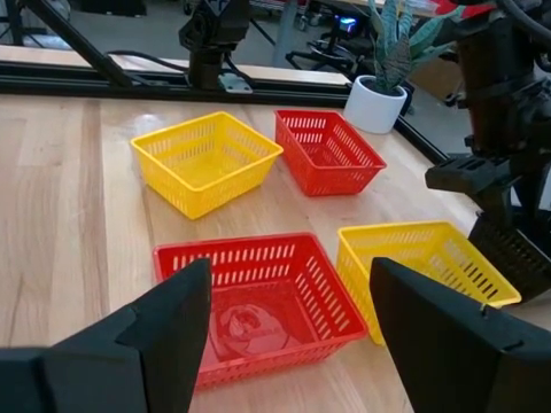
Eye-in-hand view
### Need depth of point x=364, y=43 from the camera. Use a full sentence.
From the look of it, point x=364, y=43 is 147.6 inches from the camera.

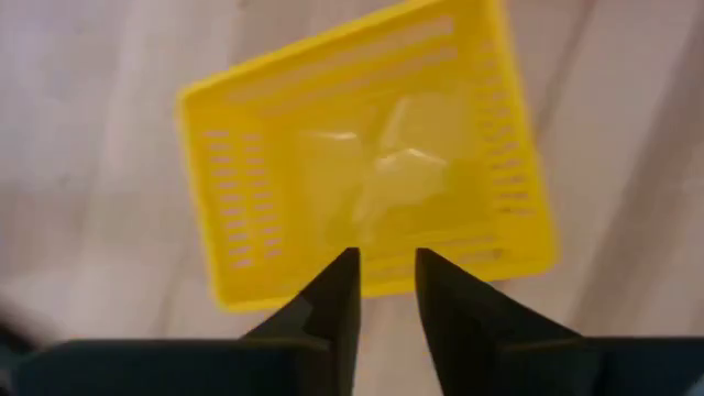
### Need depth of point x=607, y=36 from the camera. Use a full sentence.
From the look of it, point x=607, y=36 is 6.8 inches from the camera.

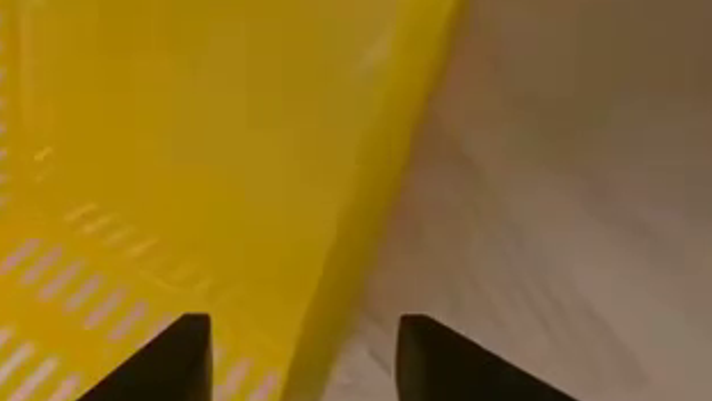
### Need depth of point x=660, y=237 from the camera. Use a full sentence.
From the look of it, point x=660, y=237 is 5.1 inches from the camera.

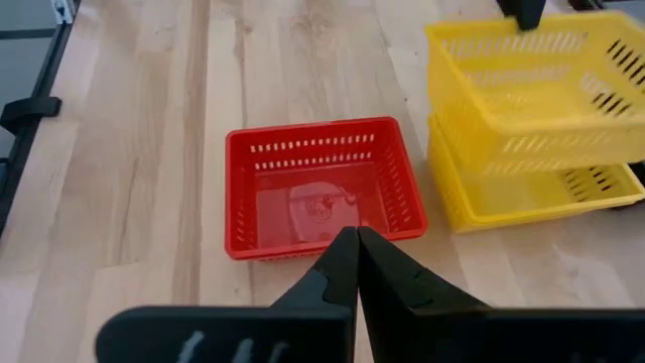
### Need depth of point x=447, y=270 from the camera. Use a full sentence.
From the look of it, point x=447, y=270 is 11.4 inches from the camera.

